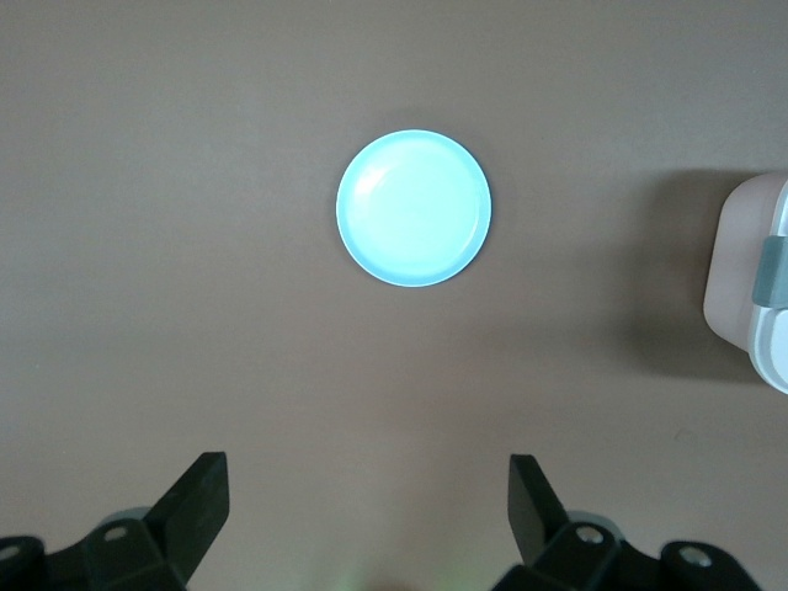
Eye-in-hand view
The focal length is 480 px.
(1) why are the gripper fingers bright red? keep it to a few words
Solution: They're black, not red.
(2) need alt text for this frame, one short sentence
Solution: A round light-blue disc lies on a plain grey surface between two black gripper fingers, with a pale container at the right edge.
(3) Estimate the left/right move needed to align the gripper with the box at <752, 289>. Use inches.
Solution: With respect to the gripper tips, the lateral displacement of the box at <752, 289> is 13.5 inches to the right.
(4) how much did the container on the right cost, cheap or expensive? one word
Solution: Unknown
